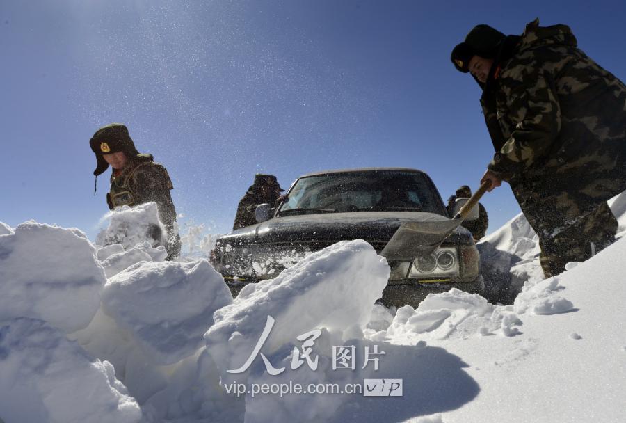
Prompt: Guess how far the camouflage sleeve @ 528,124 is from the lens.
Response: It's about 2.42 m away.

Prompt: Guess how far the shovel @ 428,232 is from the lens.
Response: It's about 2.30 m away.

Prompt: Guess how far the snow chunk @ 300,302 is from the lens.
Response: It's about 1.44 m away.

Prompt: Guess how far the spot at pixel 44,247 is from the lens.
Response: It's about 1.45 m away.

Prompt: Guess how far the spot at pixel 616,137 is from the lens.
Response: It's about 2.39 m away.

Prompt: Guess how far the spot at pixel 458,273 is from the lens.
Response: It's about 2.29 m away.

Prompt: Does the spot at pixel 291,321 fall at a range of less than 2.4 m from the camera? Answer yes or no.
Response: yes

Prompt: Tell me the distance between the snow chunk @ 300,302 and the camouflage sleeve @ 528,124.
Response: 1.67 m

